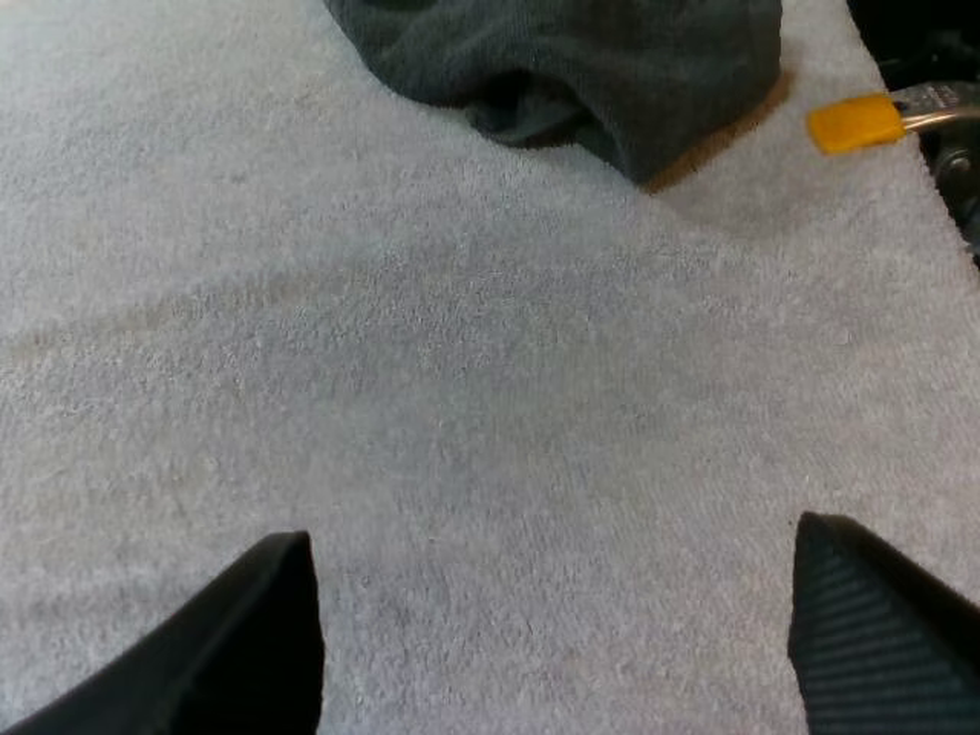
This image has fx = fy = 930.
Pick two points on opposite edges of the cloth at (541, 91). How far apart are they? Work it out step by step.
Actual size ≈ 17.9 cm
Edge pixels: (397, 91), (767, 91)
Size in the image = 767 - 397 = 370 px
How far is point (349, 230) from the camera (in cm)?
41.5
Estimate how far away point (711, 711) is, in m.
0.26
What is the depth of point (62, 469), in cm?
36.0
